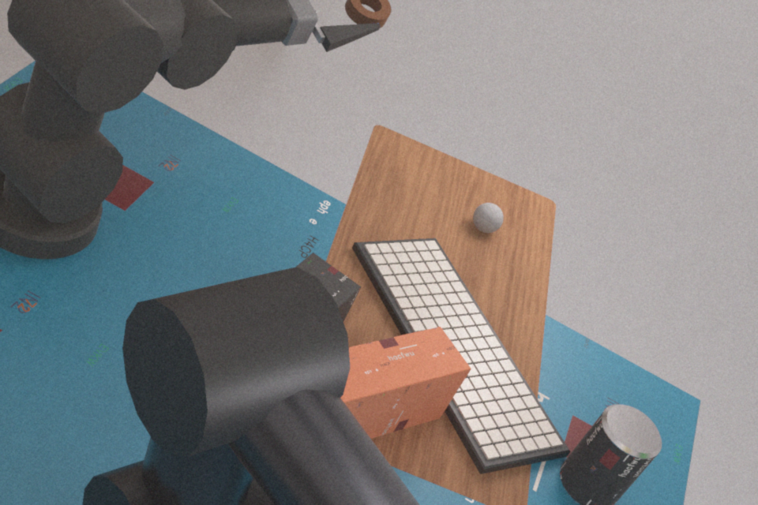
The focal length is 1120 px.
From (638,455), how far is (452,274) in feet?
1.209

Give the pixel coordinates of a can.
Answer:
[610,456]

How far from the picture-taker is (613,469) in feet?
4.046

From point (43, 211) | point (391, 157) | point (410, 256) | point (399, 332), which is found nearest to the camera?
point (43, 211)

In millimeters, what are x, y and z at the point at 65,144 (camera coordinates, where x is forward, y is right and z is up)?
(1174, -328, 113)

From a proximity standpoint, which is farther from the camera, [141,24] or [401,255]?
[401,255]

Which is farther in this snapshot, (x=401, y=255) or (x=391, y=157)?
(x=391, y=157)

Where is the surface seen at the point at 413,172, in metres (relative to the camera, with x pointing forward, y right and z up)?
(1.640, 0.050, 0.117)

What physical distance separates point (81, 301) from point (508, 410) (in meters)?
0.504

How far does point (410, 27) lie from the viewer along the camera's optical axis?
3351 millimetres

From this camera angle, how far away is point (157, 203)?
138.8 cm

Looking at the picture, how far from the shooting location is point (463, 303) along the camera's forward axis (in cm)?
144.3

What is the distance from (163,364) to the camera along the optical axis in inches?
29.66

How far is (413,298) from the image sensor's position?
140.9cm

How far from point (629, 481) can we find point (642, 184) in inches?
80.32

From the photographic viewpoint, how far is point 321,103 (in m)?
2.878

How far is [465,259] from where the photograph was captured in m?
1.536

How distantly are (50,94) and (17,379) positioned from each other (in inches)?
11.39
